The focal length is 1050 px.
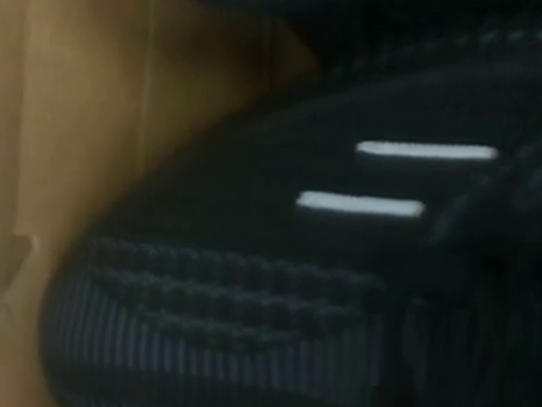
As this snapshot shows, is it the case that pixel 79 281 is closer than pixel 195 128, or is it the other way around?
pixel 79 281

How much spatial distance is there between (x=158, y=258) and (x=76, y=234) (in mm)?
32

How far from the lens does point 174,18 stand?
0.250m

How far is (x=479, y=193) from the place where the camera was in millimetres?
194

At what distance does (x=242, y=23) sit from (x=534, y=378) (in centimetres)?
12.4

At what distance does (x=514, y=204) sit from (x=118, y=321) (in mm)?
78

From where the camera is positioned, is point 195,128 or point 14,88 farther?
point 195,128

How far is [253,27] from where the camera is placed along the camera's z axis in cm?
27.1

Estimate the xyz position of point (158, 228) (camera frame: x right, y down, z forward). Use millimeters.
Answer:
(-22, 5, 208)

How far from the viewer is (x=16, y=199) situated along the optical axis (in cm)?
21.4

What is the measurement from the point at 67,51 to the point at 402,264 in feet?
0.275

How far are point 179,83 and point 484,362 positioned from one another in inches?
4.13

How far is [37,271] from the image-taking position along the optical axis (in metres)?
0.220

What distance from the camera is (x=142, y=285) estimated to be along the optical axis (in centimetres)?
20.5

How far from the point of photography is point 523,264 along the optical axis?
0.188 meters

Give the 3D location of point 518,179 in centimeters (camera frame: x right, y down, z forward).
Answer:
(4.3, -0.4, 19.1)

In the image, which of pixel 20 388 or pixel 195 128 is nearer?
pixel 20 388

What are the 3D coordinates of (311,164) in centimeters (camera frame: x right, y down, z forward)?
(0.8, -0.8, 21.0)

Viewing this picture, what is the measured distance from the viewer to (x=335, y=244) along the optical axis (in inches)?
7.93

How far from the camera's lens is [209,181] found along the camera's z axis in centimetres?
21.1

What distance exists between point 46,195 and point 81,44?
34mm
